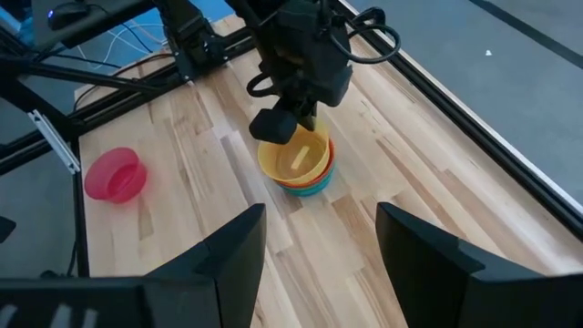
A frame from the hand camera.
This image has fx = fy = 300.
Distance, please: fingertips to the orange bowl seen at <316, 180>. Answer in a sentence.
Right now, the orange bowl seen at <316, 180> is 37.9 cm from the gripper tips.
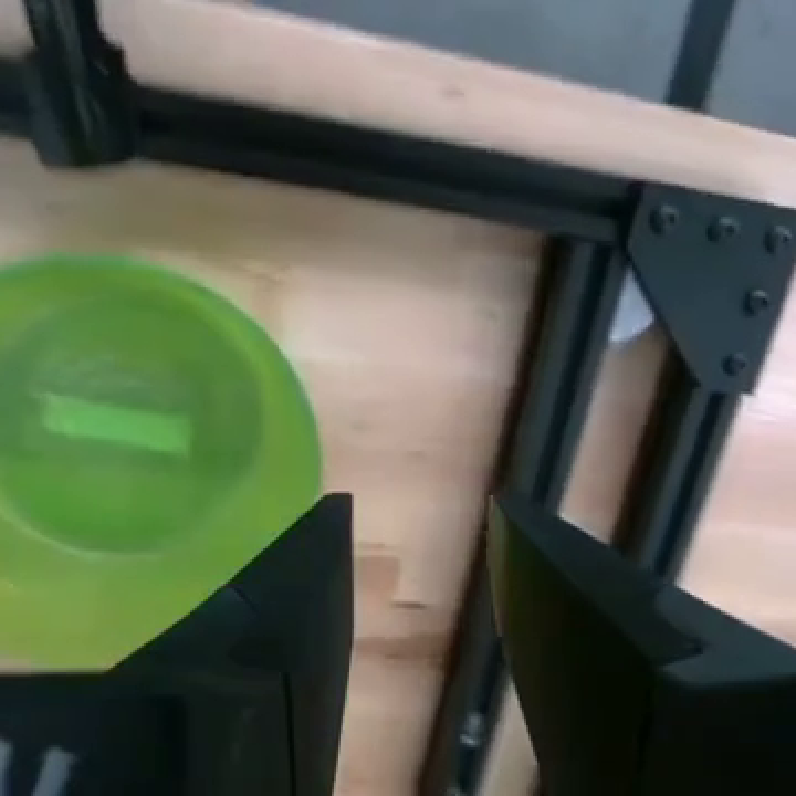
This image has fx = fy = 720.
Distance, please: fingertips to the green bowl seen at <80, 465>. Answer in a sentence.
Right now, the green bowl seen at <80, 465> is 16.2 cm from the gripper tips.
